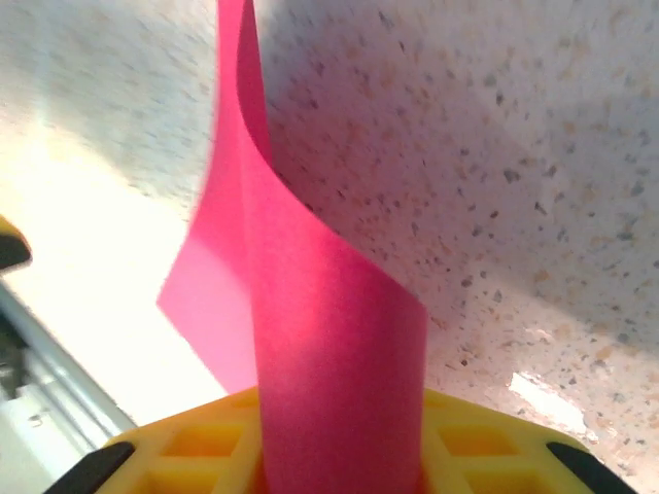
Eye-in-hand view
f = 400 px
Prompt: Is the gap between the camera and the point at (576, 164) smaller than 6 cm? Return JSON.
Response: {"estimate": false}

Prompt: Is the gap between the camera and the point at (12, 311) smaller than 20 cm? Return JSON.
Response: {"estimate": false}

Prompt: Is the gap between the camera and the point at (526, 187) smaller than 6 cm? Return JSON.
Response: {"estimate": false}

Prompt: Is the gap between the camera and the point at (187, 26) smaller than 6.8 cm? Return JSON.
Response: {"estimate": false}

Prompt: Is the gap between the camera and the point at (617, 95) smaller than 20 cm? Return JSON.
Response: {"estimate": true}

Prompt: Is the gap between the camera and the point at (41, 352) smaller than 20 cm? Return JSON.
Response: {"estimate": false}

